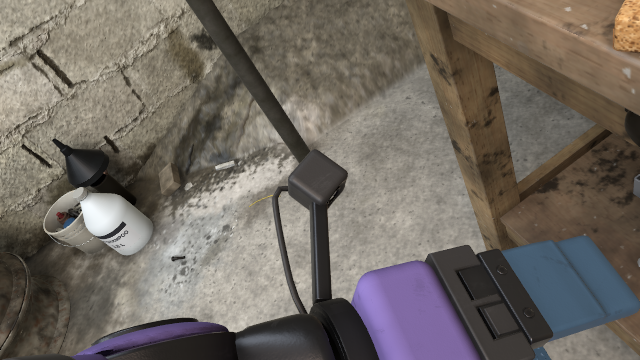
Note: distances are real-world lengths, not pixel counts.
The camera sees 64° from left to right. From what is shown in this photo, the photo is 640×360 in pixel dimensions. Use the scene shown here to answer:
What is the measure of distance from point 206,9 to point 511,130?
0.873 metres

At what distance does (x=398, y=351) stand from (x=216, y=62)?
179.6 centimetres

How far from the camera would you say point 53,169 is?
5.961ft

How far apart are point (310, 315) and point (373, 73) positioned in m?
1.570

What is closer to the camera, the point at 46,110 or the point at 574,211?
the point at 574,211

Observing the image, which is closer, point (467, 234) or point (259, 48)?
point (467, 234)

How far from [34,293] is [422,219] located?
4.132 feet

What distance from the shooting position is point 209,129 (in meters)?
1.854

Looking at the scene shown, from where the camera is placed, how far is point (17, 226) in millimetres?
1883

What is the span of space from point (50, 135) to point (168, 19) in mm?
567

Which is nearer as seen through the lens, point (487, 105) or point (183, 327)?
point (183, 327)

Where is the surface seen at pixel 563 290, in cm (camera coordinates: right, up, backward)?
(10.1, -4.6, -21.2)

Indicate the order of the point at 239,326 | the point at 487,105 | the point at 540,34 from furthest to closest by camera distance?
the point at 239,326
the point at 487,105
the point at 540,34

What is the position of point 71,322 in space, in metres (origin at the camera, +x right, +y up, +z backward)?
(-0.811, -0.465, -1.670)

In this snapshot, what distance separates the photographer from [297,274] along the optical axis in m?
1.427

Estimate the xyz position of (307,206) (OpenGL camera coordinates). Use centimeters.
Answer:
(-0.7, -1.4, -27.4)

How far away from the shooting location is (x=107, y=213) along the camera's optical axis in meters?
1.619

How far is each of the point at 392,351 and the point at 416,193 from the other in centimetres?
126.5

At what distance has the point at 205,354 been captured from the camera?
0.615 feet

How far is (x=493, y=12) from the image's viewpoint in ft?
1.434

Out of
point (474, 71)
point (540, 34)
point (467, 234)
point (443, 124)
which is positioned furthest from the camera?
point (443, 124)

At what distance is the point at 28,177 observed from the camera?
179.3cm

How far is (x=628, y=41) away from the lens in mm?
327
